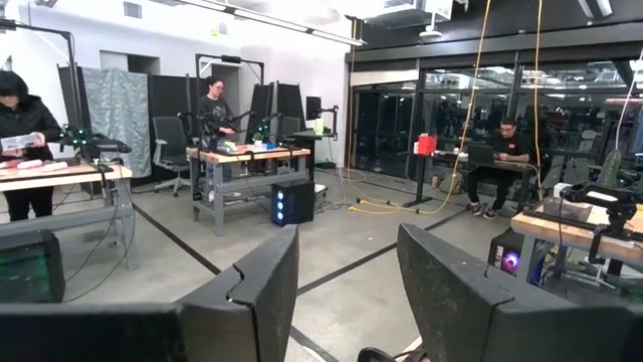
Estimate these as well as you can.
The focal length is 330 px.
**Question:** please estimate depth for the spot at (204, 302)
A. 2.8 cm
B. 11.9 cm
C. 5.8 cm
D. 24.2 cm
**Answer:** C.

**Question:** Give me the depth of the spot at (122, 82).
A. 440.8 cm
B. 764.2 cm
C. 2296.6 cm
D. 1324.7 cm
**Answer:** A.

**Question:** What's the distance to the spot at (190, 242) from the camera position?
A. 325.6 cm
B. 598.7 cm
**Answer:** A.

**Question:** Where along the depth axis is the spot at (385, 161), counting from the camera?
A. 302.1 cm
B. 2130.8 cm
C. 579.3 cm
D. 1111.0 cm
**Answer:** C.

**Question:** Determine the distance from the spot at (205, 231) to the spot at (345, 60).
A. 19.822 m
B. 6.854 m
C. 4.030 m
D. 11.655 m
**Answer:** C.

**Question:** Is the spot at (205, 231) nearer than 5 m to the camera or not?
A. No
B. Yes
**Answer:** B.

